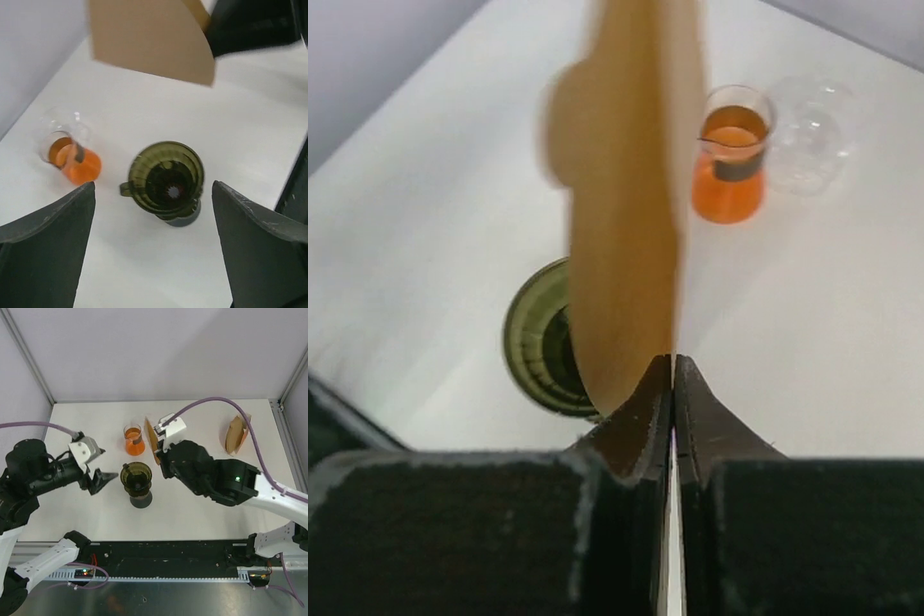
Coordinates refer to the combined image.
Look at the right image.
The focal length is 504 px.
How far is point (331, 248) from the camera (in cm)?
56.0
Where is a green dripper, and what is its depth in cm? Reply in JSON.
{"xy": [540, 339], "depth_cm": 33.6}
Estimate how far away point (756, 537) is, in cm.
3.2
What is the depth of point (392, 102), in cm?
62.7
